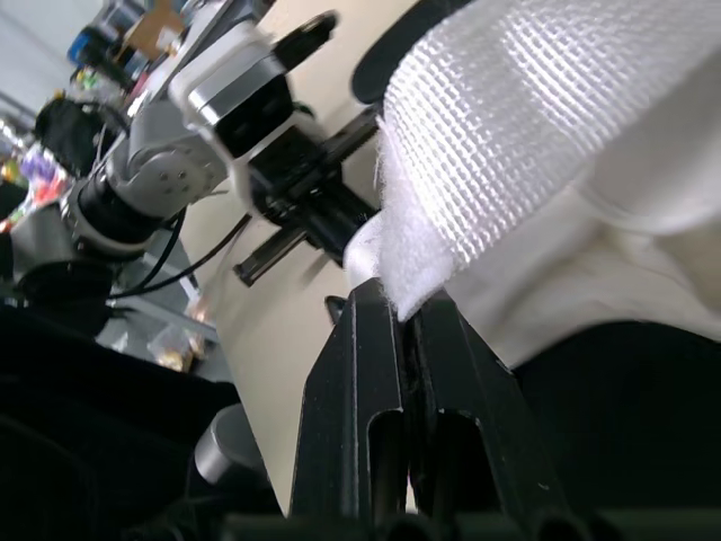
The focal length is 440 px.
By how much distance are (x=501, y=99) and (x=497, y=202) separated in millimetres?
15

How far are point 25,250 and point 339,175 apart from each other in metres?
0.23

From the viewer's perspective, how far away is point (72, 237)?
0.31 meters

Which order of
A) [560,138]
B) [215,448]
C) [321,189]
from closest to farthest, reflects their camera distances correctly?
[560,138]
[321,189]
[215,448]

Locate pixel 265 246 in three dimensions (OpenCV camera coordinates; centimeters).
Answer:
(-5.3, -1.4, 24.5)

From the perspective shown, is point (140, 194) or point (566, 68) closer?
point (566, 68)

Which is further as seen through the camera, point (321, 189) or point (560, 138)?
point (321, 189)

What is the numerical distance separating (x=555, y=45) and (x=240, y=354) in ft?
0.90

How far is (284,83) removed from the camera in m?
0.20

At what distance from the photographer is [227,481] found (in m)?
0.43

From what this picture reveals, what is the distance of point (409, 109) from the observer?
0.07 metres

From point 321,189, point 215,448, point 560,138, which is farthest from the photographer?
point 215,448

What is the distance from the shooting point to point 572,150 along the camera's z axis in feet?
0.20

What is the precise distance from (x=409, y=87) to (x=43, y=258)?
32.4 cm

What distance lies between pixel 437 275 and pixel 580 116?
0.098 ft

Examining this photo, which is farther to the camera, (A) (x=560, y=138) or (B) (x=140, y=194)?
(B) (x=140, y=194)

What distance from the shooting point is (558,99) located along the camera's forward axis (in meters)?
0.06

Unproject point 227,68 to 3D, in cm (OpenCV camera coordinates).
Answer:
(-5.8, -8.8, 19.1)

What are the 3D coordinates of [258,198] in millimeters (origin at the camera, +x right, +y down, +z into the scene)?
(-57, -40, 245)

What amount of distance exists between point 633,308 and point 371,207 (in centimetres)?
12.4

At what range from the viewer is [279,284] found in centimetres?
30.4

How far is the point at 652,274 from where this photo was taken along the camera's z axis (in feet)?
0.44

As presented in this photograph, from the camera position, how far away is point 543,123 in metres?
0.06
